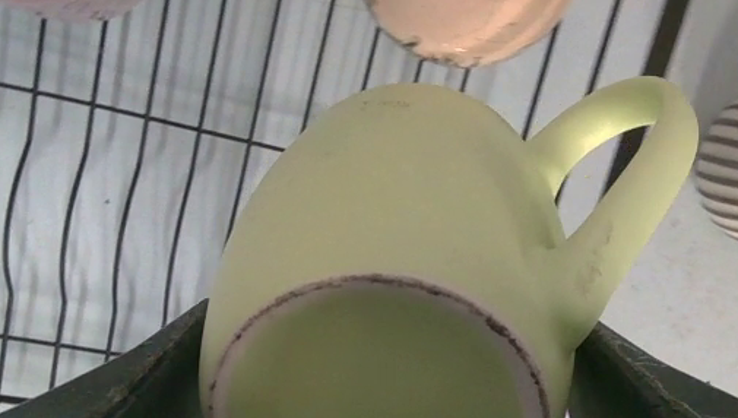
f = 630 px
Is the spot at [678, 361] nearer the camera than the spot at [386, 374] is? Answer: nope
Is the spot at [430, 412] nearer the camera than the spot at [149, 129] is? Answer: yep
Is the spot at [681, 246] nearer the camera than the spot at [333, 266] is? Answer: nope
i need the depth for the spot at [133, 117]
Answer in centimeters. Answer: 35.2
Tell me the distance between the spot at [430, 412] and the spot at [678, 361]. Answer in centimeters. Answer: 40.4
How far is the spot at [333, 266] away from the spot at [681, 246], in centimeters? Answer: 38.6
